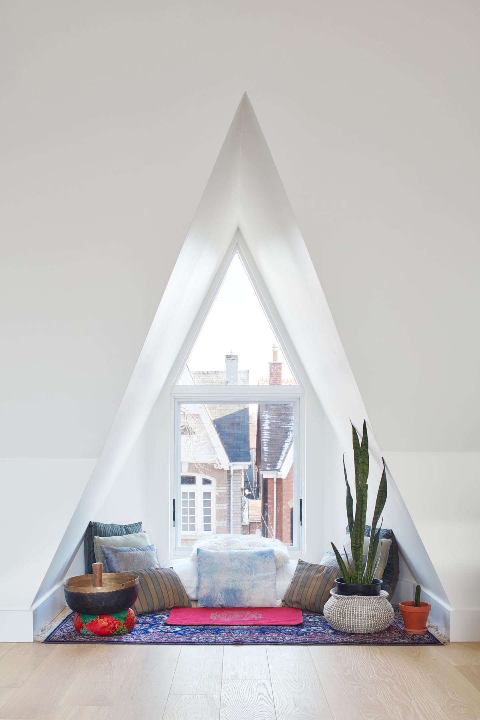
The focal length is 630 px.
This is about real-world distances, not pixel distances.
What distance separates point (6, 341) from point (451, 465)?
8.17 feet

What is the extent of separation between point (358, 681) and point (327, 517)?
2.35 m

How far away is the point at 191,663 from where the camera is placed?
10.4ft

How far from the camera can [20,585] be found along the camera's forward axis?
3.54m

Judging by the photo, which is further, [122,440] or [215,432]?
[215,432]

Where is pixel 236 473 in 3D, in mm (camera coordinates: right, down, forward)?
(-33, 977, 5441)

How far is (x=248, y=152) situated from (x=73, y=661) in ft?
8.93

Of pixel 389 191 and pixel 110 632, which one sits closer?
pixel 389 191

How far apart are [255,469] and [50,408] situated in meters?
2.52

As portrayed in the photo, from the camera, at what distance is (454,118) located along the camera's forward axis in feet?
8.84

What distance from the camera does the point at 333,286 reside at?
3027 millimetres

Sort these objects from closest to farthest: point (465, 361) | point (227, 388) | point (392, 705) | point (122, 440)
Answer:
point (392, 705) → point (465, 361) → point (122, 440) → point (227, 388)

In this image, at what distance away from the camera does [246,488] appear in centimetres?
543

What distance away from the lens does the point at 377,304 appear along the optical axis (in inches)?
120

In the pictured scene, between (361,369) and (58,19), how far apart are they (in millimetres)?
2117

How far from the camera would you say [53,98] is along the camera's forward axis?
272 cm

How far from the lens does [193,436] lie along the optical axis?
17.9ft

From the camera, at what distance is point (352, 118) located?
2.75m

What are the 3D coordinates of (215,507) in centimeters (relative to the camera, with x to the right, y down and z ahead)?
(-21, 126, 541)

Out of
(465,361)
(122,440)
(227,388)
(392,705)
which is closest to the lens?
(392,705)

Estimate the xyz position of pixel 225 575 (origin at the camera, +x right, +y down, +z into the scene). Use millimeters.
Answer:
(-99, 1461, 4277)

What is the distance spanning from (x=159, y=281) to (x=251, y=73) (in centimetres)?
101

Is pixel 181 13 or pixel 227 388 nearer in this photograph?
pixel 181 13
